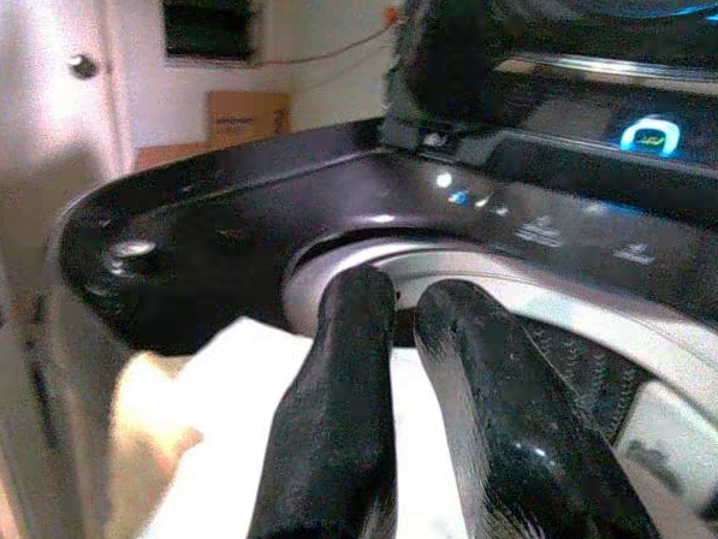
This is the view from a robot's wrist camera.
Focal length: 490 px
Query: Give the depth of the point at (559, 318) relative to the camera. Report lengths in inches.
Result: Roughly 21.1 in from the viewpoint.
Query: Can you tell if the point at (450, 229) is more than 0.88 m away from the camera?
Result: No.
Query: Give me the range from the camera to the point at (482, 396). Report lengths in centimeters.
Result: The depth is 6.5 cm.
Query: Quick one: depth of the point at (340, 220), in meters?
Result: Maybe 0.534 m.
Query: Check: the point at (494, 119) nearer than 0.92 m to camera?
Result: Yes.
